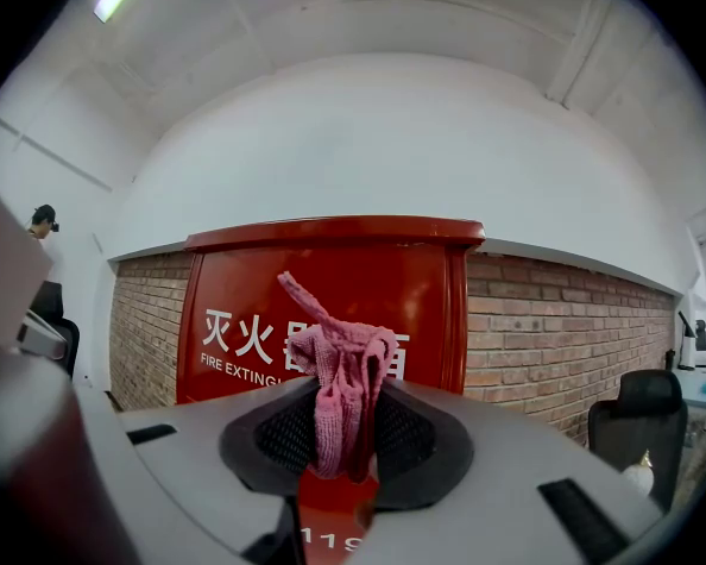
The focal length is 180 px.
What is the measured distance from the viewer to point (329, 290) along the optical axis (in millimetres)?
151

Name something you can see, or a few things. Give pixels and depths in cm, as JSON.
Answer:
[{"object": "cloth", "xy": [335, 384], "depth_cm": 8.1}]

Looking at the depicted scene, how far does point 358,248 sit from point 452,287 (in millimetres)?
85

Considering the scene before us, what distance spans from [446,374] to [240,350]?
0.619ft

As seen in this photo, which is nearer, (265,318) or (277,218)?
(265,318)

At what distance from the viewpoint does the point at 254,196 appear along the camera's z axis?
1.860ft

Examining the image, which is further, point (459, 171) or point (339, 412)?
point (459, 171)

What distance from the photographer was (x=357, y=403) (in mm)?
78

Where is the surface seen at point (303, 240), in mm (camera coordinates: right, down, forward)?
(-46, -39, 163)

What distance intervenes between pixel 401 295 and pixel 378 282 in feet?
0.069

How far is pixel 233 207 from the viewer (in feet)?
1.882

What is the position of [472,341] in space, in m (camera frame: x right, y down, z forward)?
(0.382, 0.187, 0.498)

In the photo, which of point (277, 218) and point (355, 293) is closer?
point (355, 293)

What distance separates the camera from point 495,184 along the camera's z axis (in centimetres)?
46.2

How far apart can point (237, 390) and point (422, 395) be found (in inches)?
7.05

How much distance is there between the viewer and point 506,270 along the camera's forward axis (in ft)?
1.727

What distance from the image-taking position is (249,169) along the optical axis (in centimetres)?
60.7

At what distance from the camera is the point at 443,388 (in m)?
0.119
